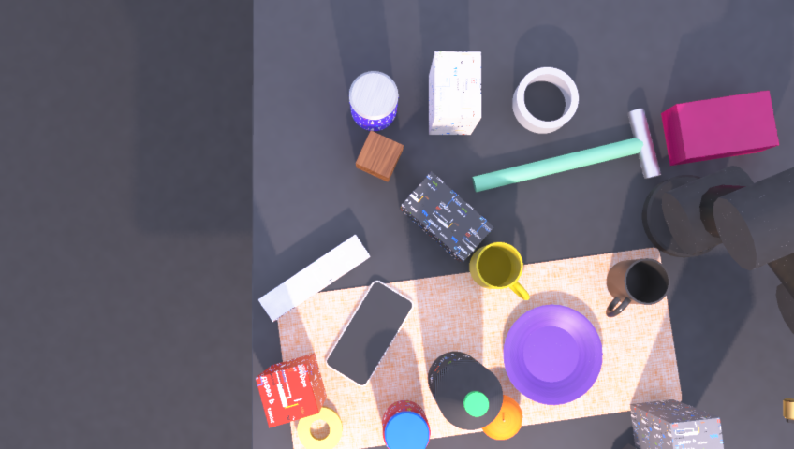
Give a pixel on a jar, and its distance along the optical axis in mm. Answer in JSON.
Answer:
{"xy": [405, 426], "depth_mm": 1324}

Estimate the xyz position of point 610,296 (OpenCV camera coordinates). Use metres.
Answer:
(0.341, 0.116, 1.466)

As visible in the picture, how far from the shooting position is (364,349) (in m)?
1.444

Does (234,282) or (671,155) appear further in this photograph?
(234,282)

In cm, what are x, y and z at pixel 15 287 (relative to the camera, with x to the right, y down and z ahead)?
(-91.5, 15.2, 219.6)

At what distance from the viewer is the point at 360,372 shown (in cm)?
144.1

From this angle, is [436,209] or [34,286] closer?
[436,209]

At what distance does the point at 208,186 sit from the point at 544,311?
106.5 centimetres

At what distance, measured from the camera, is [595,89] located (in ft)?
4.892

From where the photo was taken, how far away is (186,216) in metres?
2.216

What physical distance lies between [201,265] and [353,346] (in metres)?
0.870

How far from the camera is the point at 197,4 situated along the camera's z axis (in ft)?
7.388

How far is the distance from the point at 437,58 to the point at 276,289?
1.415ft

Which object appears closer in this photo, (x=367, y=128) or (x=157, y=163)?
(x=367, y=128)

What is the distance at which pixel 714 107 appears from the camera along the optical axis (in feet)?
4.638

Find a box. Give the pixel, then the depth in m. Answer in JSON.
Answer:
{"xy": [454, 93], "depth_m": 1.329}

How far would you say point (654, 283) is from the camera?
1429 millimetres

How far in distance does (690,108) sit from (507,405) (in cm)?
53.6

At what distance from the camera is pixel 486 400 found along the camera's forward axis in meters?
1.142
